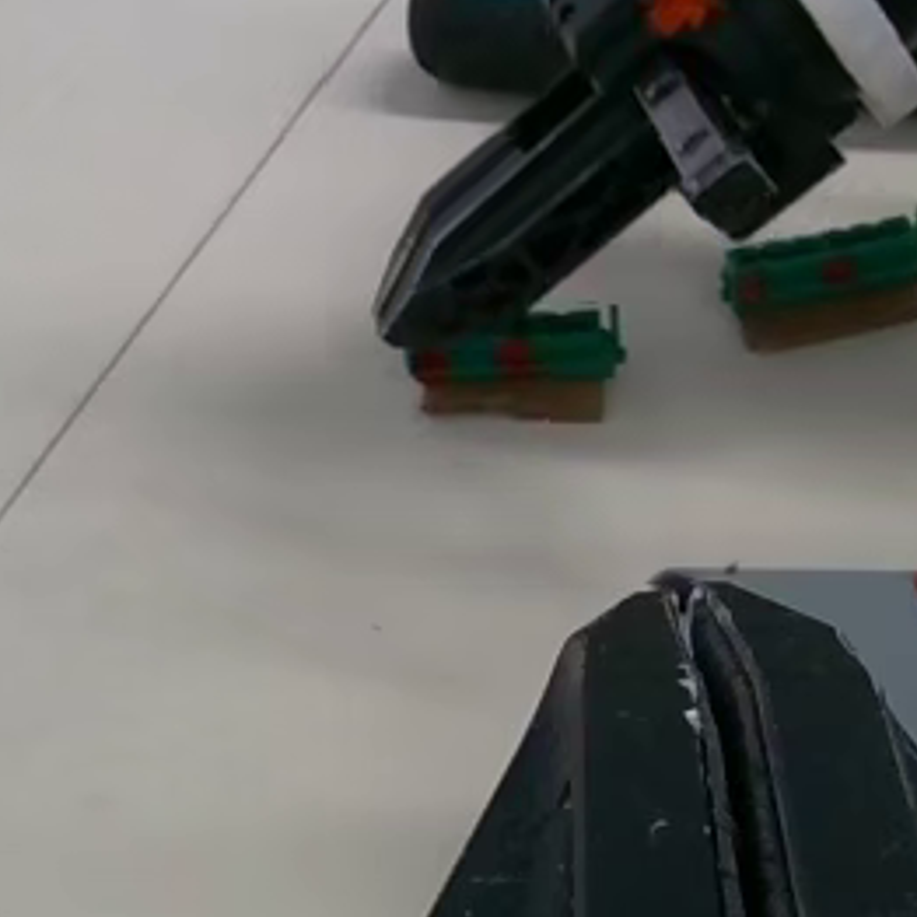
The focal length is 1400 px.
the small green terminal block located at (544, 369) span across = 2.0 centimetres
depth of the small green terminal block located at (544, 369) = 31.1 centimetres
the small green terminal block located at (544, 369) maximum length = 4.6 centimetres
